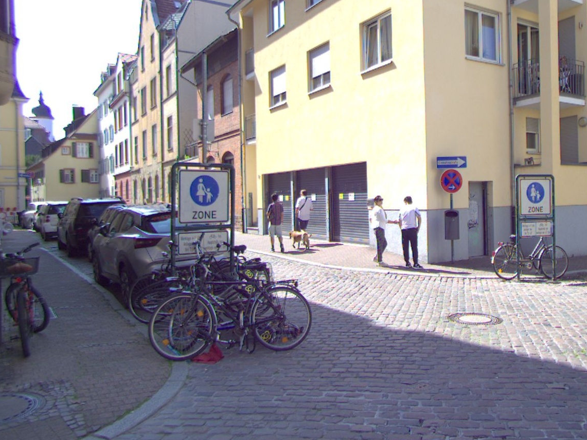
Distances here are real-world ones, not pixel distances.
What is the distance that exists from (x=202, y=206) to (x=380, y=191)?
7.36m

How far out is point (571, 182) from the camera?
13038mm

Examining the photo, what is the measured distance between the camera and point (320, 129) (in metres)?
16.6

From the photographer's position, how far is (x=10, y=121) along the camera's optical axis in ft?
137

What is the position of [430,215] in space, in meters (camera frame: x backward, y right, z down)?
(-12.41, 3.46, -0.11)

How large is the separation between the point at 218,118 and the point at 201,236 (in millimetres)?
18570

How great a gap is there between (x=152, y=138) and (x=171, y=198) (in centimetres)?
3330

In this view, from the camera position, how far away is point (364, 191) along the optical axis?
47.3 feet

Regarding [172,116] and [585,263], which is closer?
[585,263]

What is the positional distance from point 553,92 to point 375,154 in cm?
499

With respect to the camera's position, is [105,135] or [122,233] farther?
[105,135]

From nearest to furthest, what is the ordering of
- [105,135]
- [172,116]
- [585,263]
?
[585,263] < [172,116] < [105,135]

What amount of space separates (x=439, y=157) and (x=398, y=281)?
404 cm

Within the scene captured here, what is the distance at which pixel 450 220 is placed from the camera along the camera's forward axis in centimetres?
1196

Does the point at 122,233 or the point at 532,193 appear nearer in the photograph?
the point at 122,233

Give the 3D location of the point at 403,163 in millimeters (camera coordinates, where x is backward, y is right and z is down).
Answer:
(-12900, 2881, -1423)

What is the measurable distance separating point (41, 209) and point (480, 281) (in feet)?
63.0

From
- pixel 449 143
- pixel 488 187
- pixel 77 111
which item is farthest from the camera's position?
pixel 77 111

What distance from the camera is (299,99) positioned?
17.8 m

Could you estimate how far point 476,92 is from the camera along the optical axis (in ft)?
42.8

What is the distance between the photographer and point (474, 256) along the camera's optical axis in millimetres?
12408

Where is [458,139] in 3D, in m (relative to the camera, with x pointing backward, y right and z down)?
(-12.62, 4.27, -2.02)

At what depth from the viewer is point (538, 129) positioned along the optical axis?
1276 centimetres
